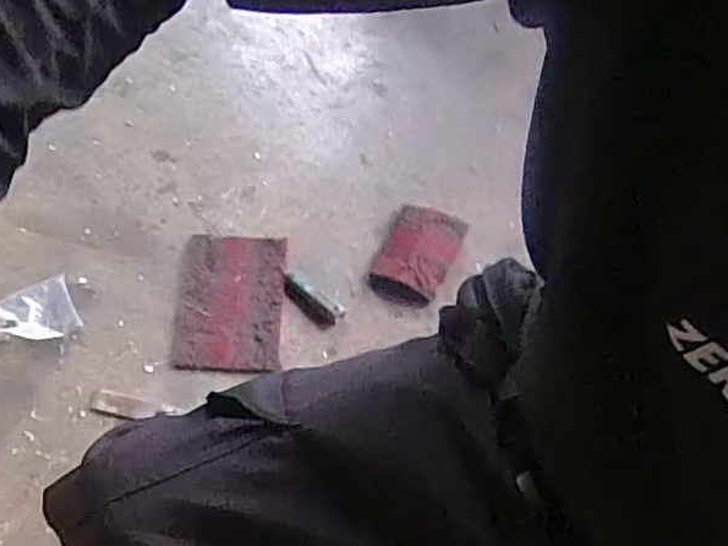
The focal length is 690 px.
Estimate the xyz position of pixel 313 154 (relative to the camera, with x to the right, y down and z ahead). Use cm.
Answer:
(-8.1, -19.1, 110.8)

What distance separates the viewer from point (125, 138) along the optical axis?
1091 mm

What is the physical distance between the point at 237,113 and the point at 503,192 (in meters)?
0.444

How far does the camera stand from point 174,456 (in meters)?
0.470

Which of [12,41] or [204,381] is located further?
[204,381]

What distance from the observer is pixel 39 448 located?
2.912 ft

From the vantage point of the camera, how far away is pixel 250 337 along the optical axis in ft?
3.183

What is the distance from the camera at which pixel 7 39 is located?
22.9 cm

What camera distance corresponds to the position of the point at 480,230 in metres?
1.029

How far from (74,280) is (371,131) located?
51.6 centimetres

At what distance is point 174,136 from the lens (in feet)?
3.608

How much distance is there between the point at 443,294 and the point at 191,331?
1.208 feet

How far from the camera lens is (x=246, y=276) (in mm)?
1007

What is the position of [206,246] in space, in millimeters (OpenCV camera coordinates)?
(-239, -40, 1027)

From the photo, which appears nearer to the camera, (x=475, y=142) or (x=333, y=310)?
(x=333, y=310)

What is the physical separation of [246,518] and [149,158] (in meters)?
0.761

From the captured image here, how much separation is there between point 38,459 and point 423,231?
24.46 inches

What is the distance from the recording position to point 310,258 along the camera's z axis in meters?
1.034

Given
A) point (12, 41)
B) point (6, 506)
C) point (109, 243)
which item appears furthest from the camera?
point (109, 243)

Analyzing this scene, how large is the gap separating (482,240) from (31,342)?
2.180 ft

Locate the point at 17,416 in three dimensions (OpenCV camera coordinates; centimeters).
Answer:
(-47.0, 19.5, 90.2)

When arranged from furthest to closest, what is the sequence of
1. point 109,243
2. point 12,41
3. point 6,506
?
point 109,243, point 6,506, point 12,41

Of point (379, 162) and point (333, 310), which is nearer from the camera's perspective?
point (333, 310)
